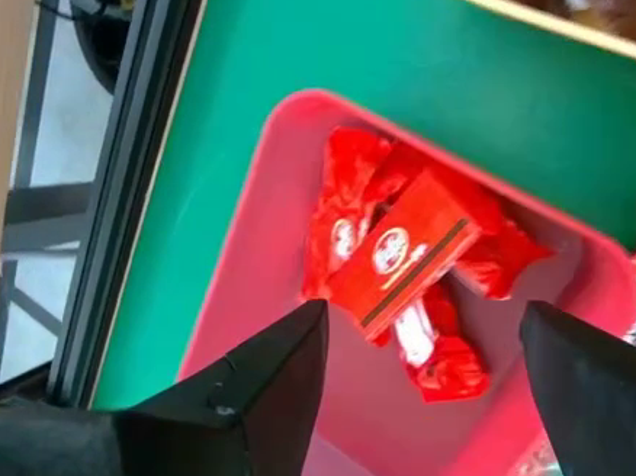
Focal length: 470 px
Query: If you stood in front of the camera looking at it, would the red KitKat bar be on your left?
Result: Yes.
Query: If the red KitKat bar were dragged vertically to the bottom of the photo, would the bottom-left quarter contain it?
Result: No.
